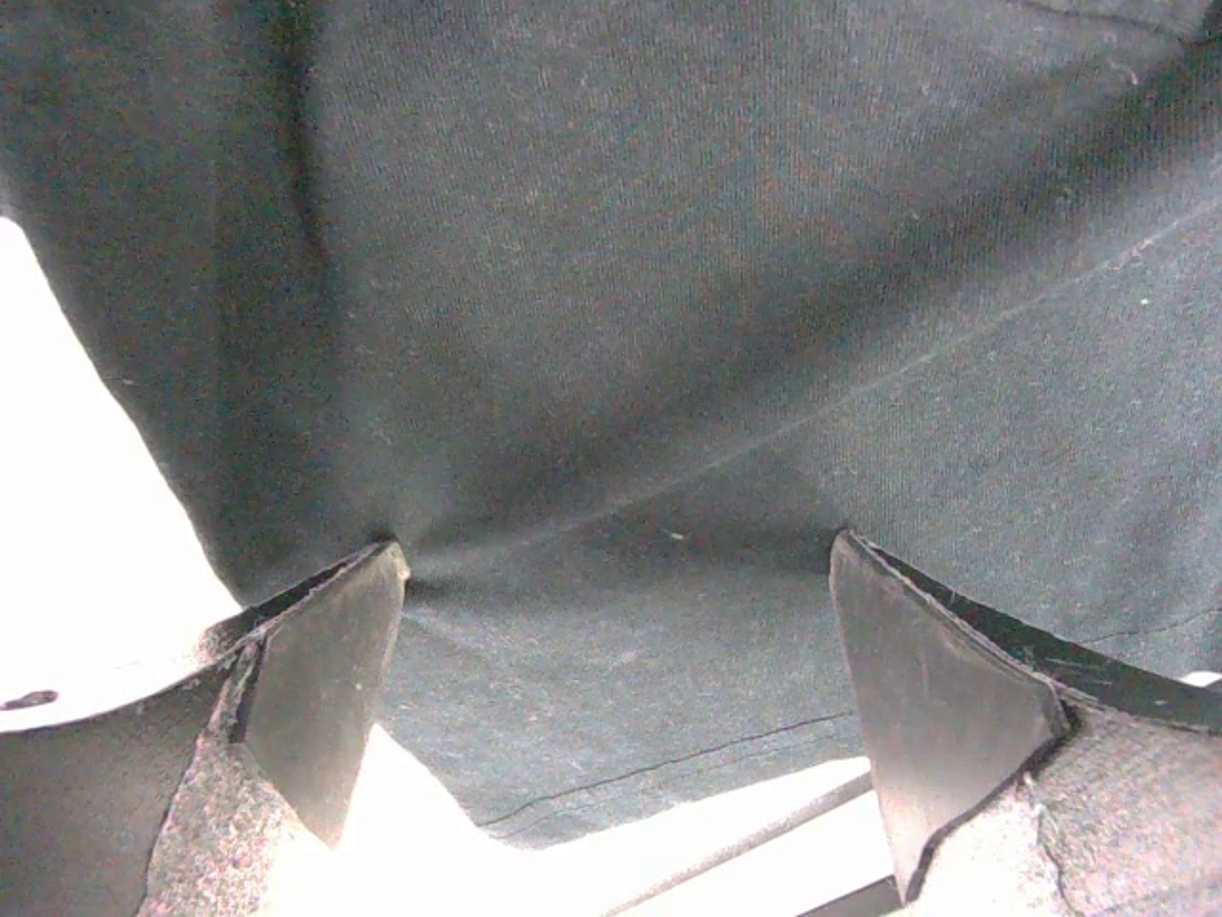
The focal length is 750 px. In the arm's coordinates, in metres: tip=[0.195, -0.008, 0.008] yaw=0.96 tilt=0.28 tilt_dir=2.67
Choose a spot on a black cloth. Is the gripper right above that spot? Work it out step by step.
Black cloth: at (604, 300)
Spot straight below the gripper: (613, 554)
Error right in the picture: about -0.001 m
Error up in the picture: about 0.052 m
Picture right, in the arm's axes = (cos(yaw), sin(yaw)) = (cos(0.96), sin(0.96)) = (0.574, 0.819)
Picture up, in the arm's axes = (-sin(yaw), cos(yaw)) = (-0.819, 0.574)
Move = error right * picture right + error up * picture up = -0.001 * (0.574, 0.819) + 0.052 * (-0.819, 0.574) = (-0.043, 0.029) m
Goal = tip + move = (0.195, -0.008) + (-0.043, 0.029) = (0.152, 0.021) m
Distance to move = sqrt((-0.043)^2 + 0.029^2) = 0.052 m
Lined up (within 0.02 m)? 0.052 >= 0.02, so no
